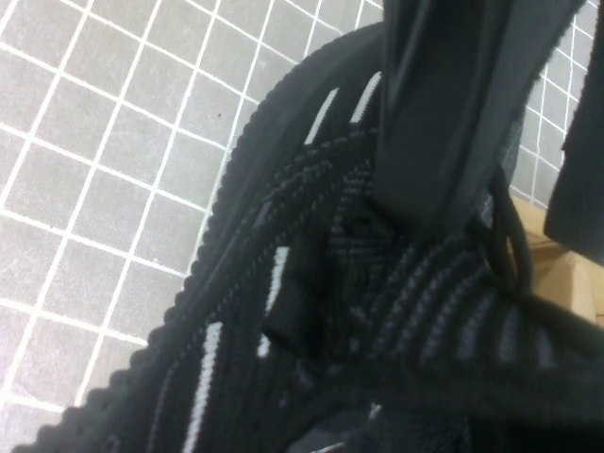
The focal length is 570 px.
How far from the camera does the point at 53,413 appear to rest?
32.1 centimetres

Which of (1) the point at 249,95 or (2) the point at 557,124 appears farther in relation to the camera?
(2) the point at 557,124

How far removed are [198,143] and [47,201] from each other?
0.352ft

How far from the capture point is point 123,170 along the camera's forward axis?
36.6cm

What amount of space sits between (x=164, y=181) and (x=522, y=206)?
0.239 m

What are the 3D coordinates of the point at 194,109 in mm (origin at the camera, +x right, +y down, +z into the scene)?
(-70, -87, 400)

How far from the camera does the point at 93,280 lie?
0.345 metres

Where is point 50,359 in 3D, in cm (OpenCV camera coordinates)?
(-13.8, 7.2, 32.5)

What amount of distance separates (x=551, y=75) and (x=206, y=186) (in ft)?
1.438

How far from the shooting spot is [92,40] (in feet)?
1.223

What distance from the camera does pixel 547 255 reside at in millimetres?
396

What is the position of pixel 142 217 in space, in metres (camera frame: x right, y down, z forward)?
(-0.097, -0.010, 0.367)

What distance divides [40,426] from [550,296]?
32.5cm

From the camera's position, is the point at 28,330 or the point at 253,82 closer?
the point at 28,330

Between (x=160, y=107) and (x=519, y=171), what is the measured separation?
365 millimetres

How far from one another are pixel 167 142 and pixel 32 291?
0.128m

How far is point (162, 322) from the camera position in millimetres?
362

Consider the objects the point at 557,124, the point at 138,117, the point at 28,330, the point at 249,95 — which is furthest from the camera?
the point at 557,124

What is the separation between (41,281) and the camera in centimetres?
33.0

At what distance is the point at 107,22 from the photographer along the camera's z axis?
1.245 feet

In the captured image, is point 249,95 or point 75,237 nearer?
point 75,237

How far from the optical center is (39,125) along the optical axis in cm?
34.5

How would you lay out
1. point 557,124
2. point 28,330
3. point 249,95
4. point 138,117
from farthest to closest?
point 557,124 > point 249,95 > point 138,117 > point 28,330
